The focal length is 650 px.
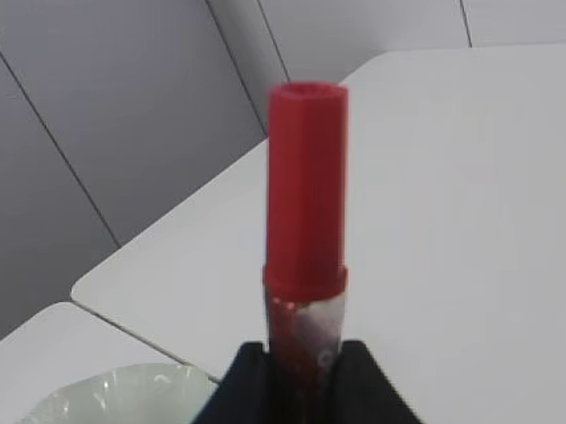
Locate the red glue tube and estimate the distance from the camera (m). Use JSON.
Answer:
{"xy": [305, 196], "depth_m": 0.094}

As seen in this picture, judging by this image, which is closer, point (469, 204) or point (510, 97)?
point (469, 204)

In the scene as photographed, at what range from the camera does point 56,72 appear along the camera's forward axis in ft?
3.599

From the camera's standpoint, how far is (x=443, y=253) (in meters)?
0.553

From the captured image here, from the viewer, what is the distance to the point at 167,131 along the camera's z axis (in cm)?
125.6

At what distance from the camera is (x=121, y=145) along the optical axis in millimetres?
1194

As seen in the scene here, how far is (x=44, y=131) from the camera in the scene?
109.7 centimetres

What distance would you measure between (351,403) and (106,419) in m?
0.427

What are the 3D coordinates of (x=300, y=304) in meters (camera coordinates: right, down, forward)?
(0.003, 0.014, 0.099)

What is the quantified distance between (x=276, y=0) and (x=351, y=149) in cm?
48.8

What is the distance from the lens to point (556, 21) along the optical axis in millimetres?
824

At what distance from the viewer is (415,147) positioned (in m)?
0.737

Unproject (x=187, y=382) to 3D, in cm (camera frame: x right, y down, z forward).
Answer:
(-6.6, 11.8, 45.2)

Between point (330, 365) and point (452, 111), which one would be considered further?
point (452, 111)

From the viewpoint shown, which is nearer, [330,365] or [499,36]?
[330,365]

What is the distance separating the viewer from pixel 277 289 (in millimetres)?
100

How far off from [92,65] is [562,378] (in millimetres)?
959

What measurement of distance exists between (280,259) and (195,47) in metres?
1.236
